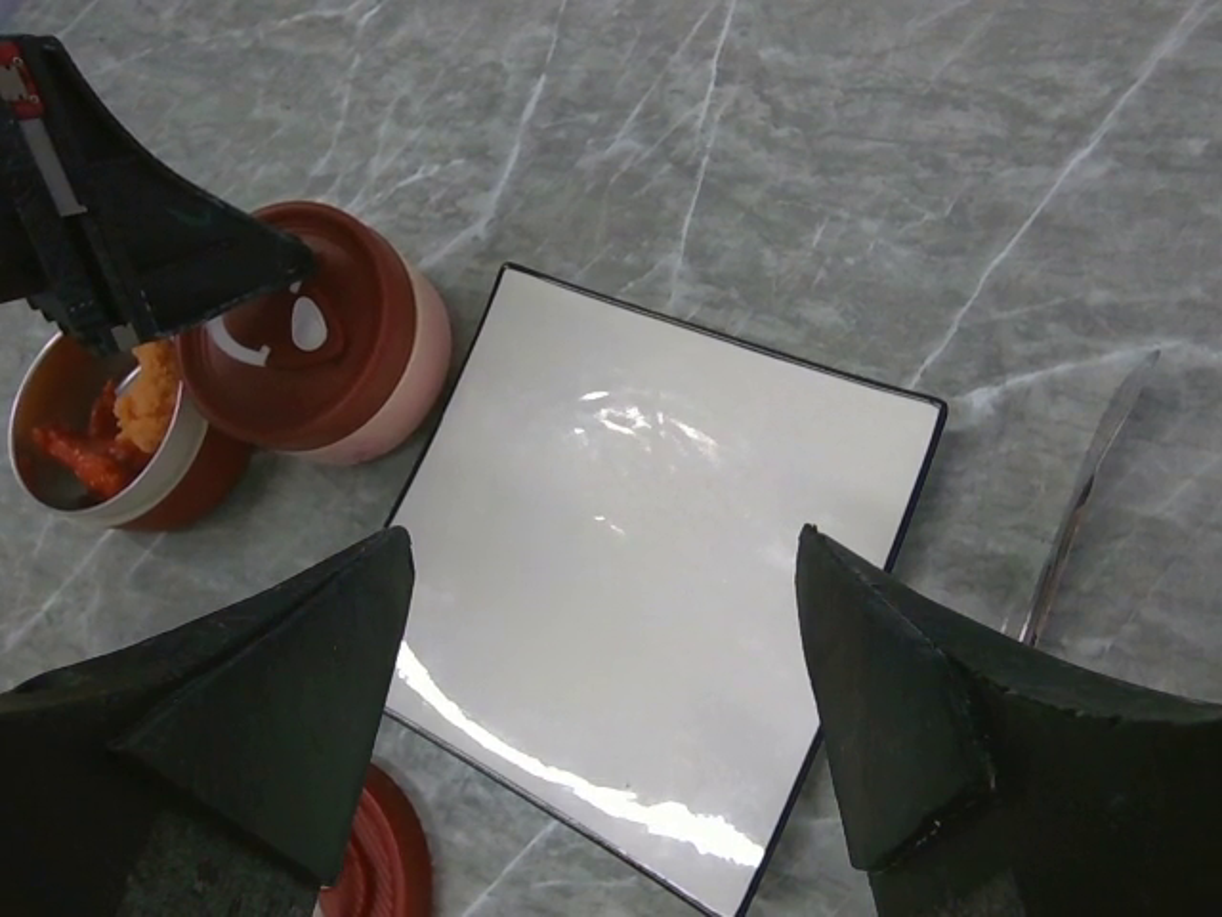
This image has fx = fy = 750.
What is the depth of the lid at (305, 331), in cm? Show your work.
Real size ≈ 11.1 cm
Edges: (240, 439), (370, 227)
Size in the image = √((370 − 240)² + (439 − 227)²) = 249 px
Distance from the camera = focal length × real size / size in the image = 750 × 11.1 / 249 = 33.4 cm
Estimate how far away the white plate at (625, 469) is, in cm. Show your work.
Real size ≈ 21.0 cm
Edges: (533, 800), (723, 341)
Size in the image = √((723 − 533)² + (800 − 341)²) = 497 px
Distance from the camera = focal length × real size / size in the image = 750 × 21.0 / 497 = 31.7 cm
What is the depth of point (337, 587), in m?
0.11
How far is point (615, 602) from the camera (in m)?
0.33
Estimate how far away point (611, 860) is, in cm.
31.0
